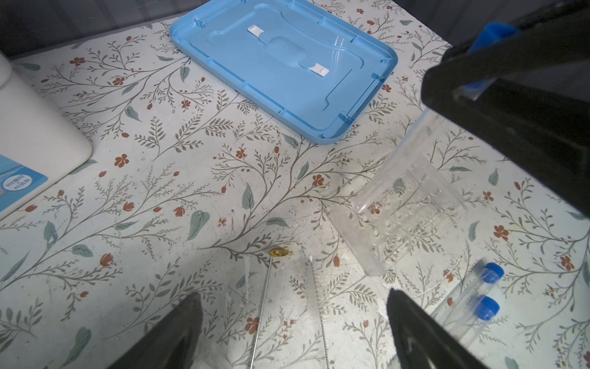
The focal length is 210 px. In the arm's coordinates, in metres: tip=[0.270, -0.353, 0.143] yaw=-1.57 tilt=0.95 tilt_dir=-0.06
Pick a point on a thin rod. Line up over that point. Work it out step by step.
Thin rod: pixel (261, 313)
Where the gripper would land: (282, 303)
Gap right in the picture ≈ -0.020 m
Gap up in the picture ≈ -0.008 m
Picture right, in the arm's axes = (cos(yaw), sin(yaw)) = (cos(-1.57), sin(-1.57)) = (0.001, -1.000)
Picture up, in the arm's axes = (-sin(yaw), cos(yaw)) = (1.000, 0.001)
Move = gap right × picture right + gap up × picture up = -0.020 × (0.001, -1.000) + (-0.008) × (1.000, 0.001) = (-0.008, 0.020) m
Goal = tip + move = (0.270, -0.353) + (-0.008, 0.020) = (0.262, -0.333) m
Distance to move = √((-0.008)² + 0.020²) = 0.022 m
Already lined up (within 0.02 m)? 0.022 ≥ 0.02, so no
